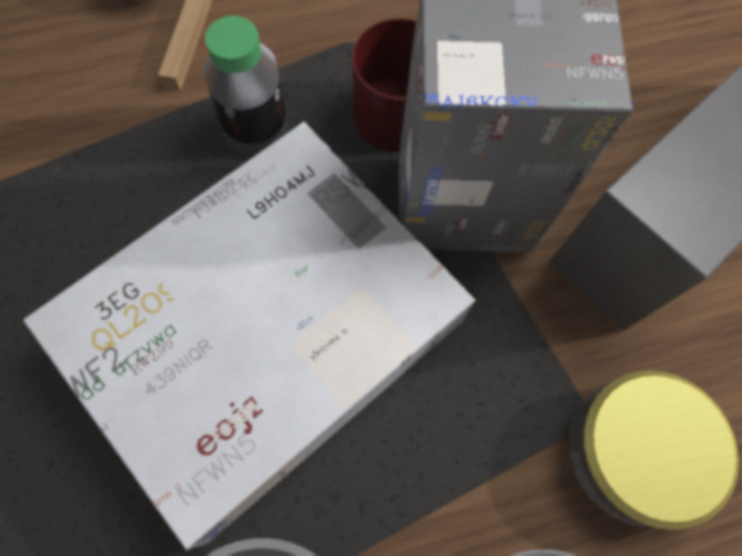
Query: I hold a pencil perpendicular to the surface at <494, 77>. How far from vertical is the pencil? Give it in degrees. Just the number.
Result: 0
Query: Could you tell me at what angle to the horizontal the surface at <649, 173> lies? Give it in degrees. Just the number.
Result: 0
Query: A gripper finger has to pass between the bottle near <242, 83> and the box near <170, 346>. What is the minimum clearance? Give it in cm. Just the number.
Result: 2.2
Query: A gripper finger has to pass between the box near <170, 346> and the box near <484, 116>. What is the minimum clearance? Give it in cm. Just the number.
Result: 0.3
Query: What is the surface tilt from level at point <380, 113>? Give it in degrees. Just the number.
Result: 90
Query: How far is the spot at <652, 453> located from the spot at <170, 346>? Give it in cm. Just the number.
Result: 27.0
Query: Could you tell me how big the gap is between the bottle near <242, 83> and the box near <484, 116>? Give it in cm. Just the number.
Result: 8.2
